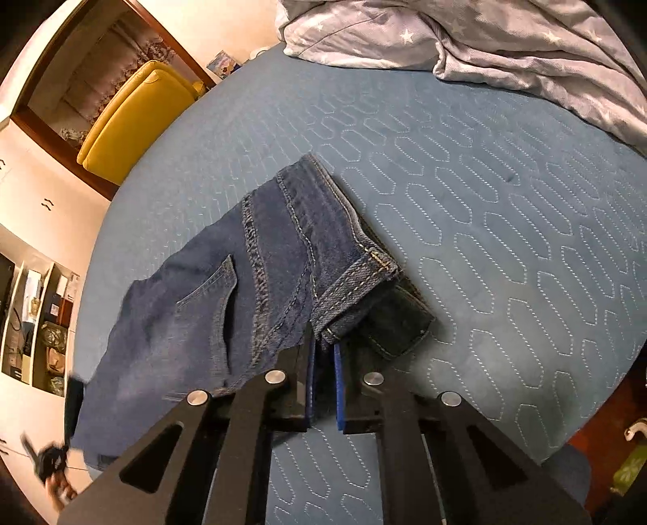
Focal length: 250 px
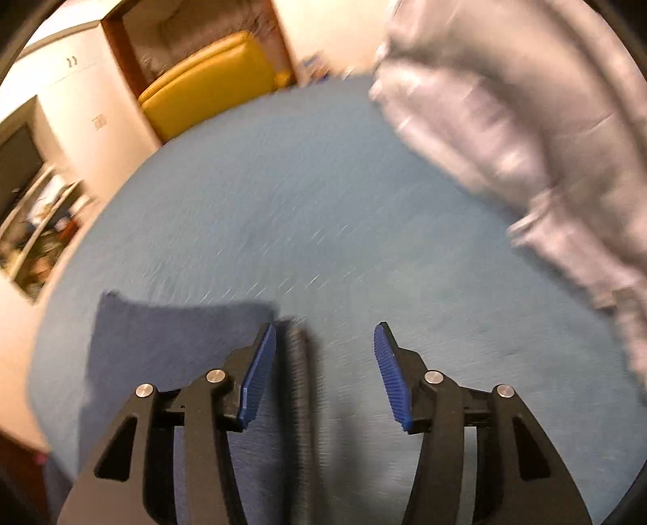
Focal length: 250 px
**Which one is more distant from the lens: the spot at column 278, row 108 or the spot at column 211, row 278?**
It would be the spot at column 278, row 108.

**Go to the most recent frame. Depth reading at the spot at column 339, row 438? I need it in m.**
Looks like 0.165m.

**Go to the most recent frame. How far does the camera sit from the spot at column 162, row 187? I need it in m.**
Roughly 0.637m.

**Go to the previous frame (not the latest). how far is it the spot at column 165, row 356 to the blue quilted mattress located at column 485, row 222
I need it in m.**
approx 0.365m

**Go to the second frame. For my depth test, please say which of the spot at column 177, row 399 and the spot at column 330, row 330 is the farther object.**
That's the spot at column 330, row 330.

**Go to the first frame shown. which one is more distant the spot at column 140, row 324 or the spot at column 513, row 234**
Probably the spot at column 140, row 324.

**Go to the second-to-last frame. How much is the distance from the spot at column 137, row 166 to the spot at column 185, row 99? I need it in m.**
Around 0.504m, point to point.

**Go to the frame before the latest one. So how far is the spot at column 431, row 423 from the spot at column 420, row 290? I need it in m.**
It's about 0.122m.

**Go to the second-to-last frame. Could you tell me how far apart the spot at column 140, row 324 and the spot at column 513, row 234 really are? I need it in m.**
Just about 0.469m.

